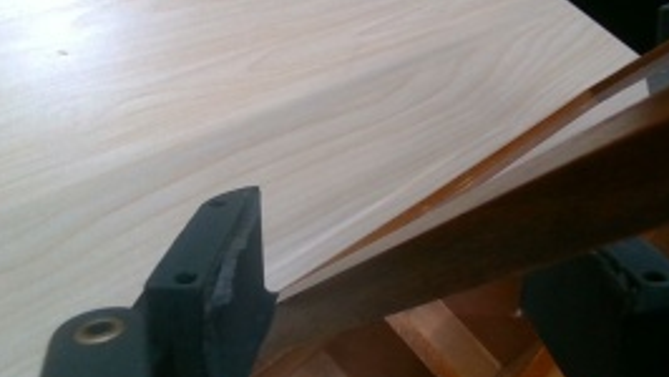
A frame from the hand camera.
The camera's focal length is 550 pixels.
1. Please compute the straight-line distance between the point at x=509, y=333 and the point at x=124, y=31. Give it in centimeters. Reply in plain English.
In the real scene, the point at x=509, y=333 and the point at x=124, y=31 are separated by 26.3 centimeters, point to point.
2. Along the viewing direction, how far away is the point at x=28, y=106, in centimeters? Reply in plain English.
The distance between the lens and the point at x=28, y=106 is 25.9 centimeters.
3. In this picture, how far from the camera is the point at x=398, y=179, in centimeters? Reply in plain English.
From the viewpoint of this photo, the point at x=398, y=179 is 30.9 centimeters away.
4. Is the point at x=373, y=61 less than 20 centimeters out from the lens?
No
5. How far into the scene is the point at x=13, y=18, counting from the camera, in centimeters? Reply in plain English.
The camera is separated from the point at x=13, y=18 by 29.2 centimeters.
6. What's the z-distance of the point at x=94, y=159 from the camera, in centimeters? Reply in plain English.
The camera is separated from the point at x=94, y=159 by 25.3 centimeters.
